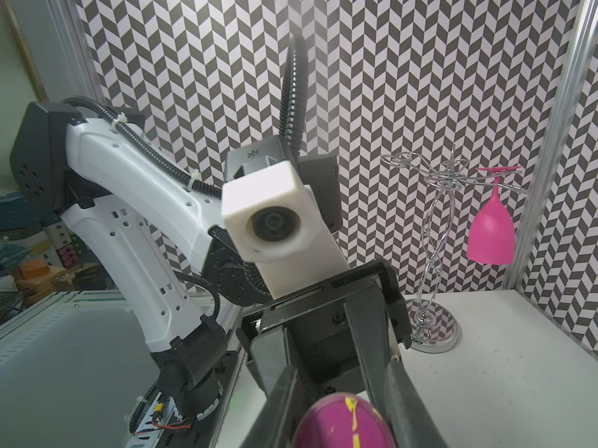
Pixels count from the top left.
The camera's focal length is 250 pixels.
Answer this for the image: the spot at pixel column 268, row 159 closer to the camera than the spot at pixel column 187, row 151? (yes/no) yes
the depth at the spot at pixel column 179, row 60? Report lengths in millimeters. roughly 545 millimeters
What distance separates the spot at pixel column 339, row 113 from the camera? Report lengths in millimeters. roughly 564 millimeters
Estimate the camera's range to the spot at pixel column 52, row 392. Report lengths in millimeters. roughly 481 millimeters
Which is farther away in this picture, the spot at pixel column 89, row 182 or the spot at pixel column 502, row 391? the spot at pixel column 502, row 391
